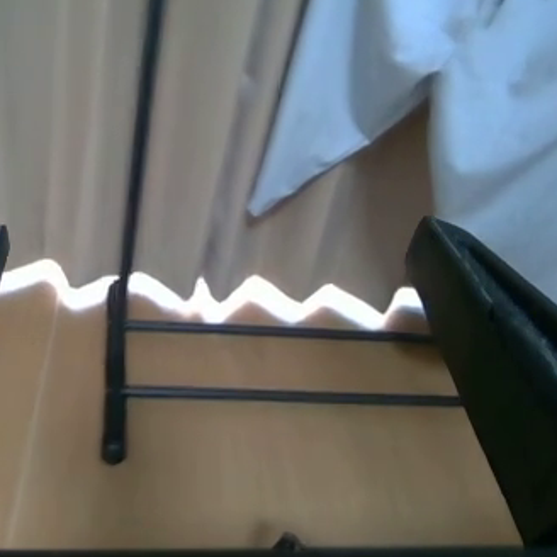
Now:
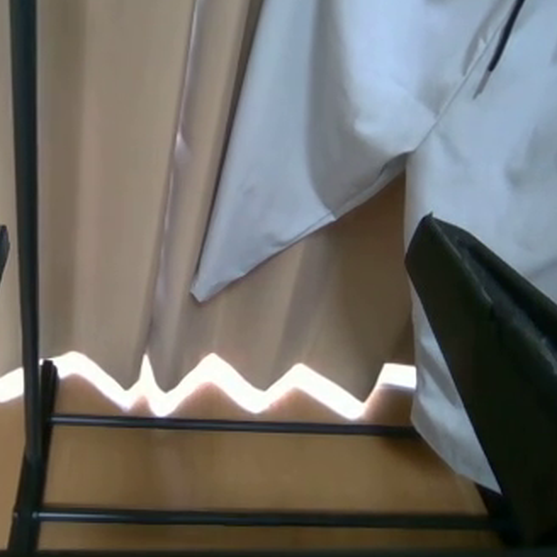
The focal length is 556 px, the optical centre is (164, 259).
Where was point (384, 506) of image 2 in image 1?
[405, 392]
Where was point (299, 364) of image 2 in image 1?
[329, 284]
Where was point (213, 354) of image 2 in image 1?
[255, 275]
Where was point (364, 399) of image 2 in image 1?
[383, 313]
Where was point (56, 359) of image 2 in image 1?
[123, 278]
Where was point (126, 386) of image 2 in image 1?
[185, 298]
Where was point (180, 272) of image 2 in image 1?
[238, 195]
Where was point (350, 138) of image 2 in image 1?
[388, 65]
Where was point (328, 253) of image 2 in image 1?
[360, 176]
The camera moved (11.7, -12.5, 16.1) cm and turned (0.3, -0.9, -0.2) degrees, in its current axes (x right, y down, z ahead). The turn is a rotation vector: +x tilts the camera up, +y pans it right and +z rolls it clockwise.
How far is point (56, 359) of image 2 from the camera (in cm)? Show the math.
Match in image 1: (123, 278)
Lens distortion: small
Corrected for the turn = (123, 278) rotated by (-0.3, 0.9, 0.2) degrees = (132, 281)
Parallax in y = 281 − 359 = -78 px
Pixels from centre = 281 − 259 = 22 px
Depth = (focal length × move down − pixels from centre × move ahead) / parallax = (556 × (-12.5) − 22 × 16.1) / (-78) = (-6950 − 354.2) / (-78) = -7304.2 / (-78) = 93.6 cm
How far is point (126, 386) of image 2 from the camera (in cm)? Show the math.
Match in image 1: (185, 298)
Lens distortion: small
Corrected for the turn = (185, 298) rotated by (-0.3, 0.9, 0.2) degrees = (194, 301)
Parallax in y = 301 − 386 = -85 px
Pixels from centre = 301 − 259 = 42 px
Depth = (focal length × move down − pixels from centre × move ahead) / parallax = (556 × (-12.5) − 42 × 16.1) / (-85) = (-6950 − 676.2) / (-85) = -7626.2 / (-85) = 89.7 cm
